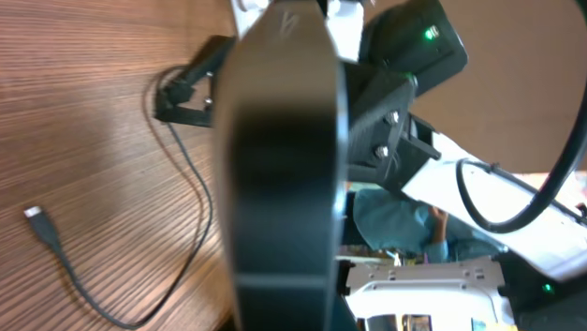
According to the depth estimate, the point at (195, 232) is 38.7 cm from the camera.
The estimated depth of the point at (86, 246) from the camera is 26.7 cm.
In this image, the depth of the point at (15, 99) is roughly 22.5 cm.
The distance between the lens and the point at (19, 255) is 22.3 cm.
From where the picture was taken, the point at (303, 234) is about 4.9 cm away.
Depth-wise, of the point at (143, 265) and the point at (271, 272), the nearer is the point at (271, 272).
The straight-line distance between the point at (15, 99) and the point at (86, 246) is 13.0 cm.
